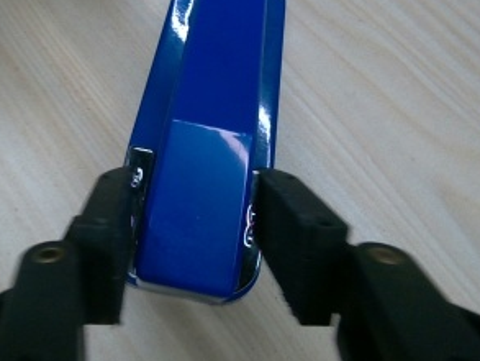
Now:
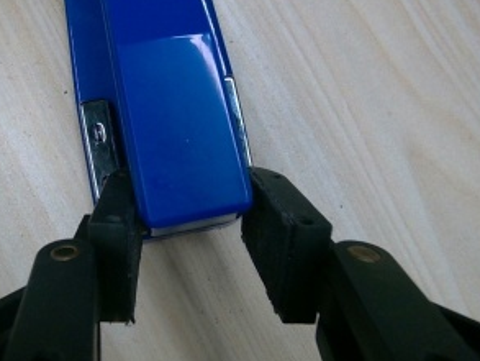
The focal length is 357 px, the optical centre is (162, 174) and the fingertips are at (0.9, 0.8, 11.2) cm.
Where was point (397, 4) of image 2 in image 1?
[394, 59]
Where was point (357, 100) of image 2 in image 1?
[380, 152]
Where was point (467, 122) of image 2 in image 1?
out of view
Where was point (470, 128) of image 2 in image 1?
out of view
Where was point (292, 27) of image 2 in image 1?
[304, 95]
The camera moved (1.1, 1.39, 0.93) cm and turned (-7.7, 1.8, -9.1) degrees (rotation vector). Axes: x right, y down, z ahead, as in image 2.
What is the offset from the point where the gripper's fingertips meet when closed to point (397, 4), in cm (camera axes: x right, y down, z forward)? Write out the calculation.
In image 1: (394, 59)
Lens distortion: small
With the camera's turn undone = (394, 59) rotated by (7.7, -1.8, 9.1) degrees = (408, 46)
Shift in y = 46 - 4 = 42 px
Pixels from centre = 46 - 174 = -128 px
Depth = (focal length × move down - pixels from centre × move ahead) / shift = (357 × 1.39 - (-128) × 0.93) / 42 = (496.23 - (-119.04)) / 42 = 615.27 / 42 = 14.6 cm
Right of the camera ≈ 9.7 cm
Down from the camera ≈ -7.1 cm
From the fingertips = (right, down, depth) - fingertips = (9.7, -7.1, 14.6) - (0.9, 0.8, 11.2) = (8.8, -7.9, 3.4) cm
Would the fingertips close on that exact spot? no
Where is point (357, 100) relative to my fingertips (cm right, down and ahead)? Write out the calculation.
In image 1: (380, 152)
Lens distortion: small
With the camera's turn undone = (380, 152) rotated by (7.7, -1.8, 9.1) degrees = (372, 138)
Shift in y = 138 - 100 = 38 px
Pixels from centre = 138 - 174 = -36 px
Depth = (focal length × move down - pixels from centre × move ahead) / shift = (357 × 1.39 - (-36) × 0.93) / 38 = (496.23 - (-33.48)) / 38 = 529.71 / 38 = 13.9 cm
Right of the camera = (x - centre x) × depth / focal length = (357 - 162) × 13.9 / 357 = 7.6 cm
Down from the camera = (y - centre y) × depth / focal length = (100 - 174) × 13.9 / 357 = -2.9 cm
From the fingertips = (right, down, depth) - fingertips = (7.6, -2.9, 13.9) - (0.9, 0.8, 11.2) = (6.7, -3.7, 2.7) cm
Would the fingertips close on that exact spot? no
